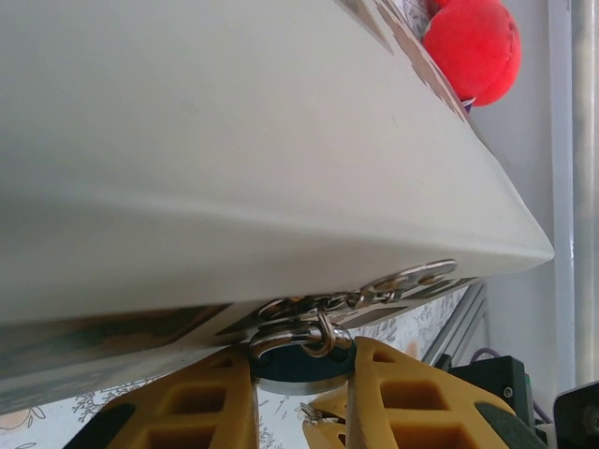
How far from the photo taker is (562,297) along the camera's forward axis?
615 millimetres

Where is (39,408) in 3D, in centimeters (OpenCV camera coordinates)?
(-10.4, 7.5, 14.9)

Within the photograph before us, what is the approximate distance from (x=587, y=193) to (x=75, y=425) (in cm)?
69.8

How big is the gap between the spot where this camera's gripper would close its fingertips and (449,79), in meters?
0.415

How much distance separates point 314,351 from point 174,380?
0.095ft

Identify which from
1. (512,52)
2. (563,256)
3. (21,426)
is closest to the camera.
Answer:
(21,426)

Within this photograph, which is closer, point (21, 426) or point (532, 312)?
point (21, 426)

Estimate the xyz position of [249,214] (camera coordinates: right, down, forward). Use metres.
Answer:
(-0.005, -0.001, 0.042)

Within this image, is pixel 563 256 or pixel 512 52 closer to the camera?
pixel 512 52

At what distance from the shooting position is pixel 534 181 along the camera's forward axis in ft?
2.006

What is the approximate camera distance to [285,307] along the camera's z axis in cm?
7.4

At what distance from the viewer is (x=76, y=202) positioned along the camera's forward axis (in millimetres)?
32

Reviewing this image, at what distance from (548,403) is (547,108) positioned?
1.791 ft

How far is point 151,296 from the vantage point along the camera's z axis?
4.9cm

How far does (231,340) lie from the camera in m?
0.086

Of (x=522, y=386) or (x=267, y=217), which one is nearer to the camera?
(x=267, y=217)

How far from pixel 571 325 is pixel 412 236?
0.729m

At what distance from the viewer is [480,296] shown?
2.205ft

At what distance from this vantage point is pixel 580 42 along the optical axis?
0.533 metres

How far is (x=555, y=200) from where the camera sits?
23.40 inches

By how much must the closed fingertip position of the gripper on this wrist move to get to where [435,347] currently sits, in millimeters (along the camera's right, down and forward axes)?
(187, 130, 399)

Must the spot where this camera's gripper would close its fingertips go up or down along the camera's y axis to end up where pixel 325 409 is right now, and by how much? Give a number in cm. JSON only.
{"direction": "down", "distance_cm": 4.0}

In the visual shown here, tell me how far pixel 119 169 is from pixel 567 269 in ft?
2.426

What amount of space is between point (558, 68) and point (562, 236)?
0.263 metres

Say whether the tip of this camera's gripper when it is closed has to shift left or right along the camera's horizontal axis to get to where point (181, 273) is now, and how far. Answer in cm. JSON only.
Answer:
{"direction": "left", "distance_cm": 1.6}

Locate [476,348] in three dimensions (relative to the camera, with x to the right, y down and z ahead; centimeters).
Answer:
(32.9, 22.5, 66.3)

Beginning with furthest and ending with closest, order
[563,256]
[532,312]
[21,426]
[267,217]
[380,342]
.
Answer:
[532,312], [563,256], [21,426], [380,342], [267,217]
